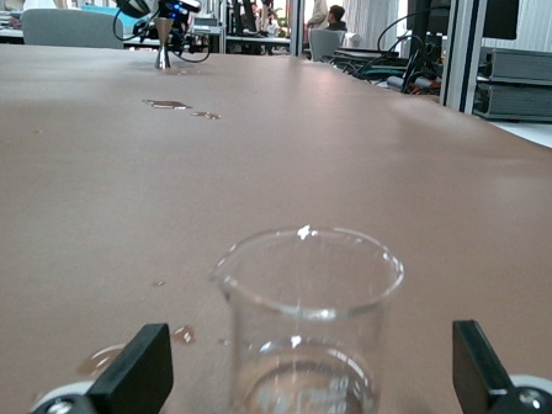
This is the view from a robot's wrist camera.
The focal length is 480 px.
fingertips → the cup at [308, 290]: 7cm
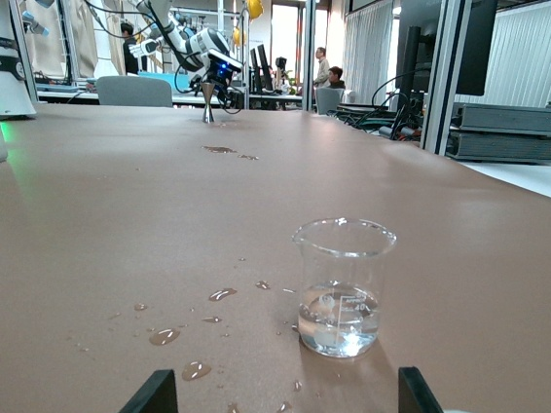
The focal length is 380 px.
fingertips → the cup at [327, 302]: 4cm
